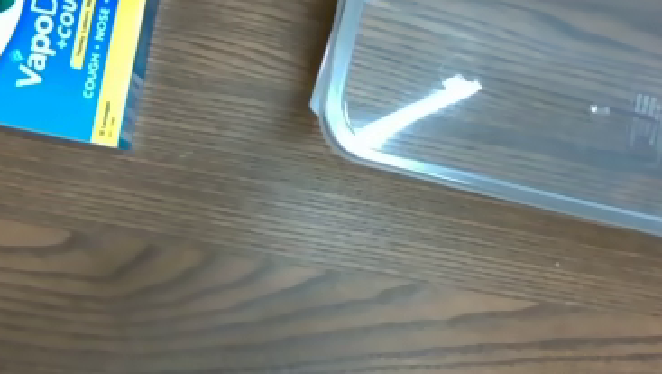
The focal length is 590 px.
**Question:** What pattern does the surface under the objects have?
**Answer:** Wood grain

**Question:** how far behind the spot at pixel <35, 67>, depth-wise, is the spot at pixel <578, 313>? Reply in plain English.
**Answer:** Close to 6.3 cm.

**Question:** what's the real distance the tub at <561, 71> to the spot at pixel <486, 100>
Reply in plain English.
**Answer:** It's about 4.7 cm.

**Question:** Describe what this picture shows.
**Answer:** A clear plastic container and part of a blue and yellow box of cough lozenges lie on a brown wood-grain surface.

**Question:** Can you estimate how far the spot at pixel <601, 149> is from the spot at pixel <35, 67>? Reply in plain English.
**Answer:** I get 29.7 cm.

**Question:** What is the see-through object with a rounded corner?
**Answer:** A clear plastic container

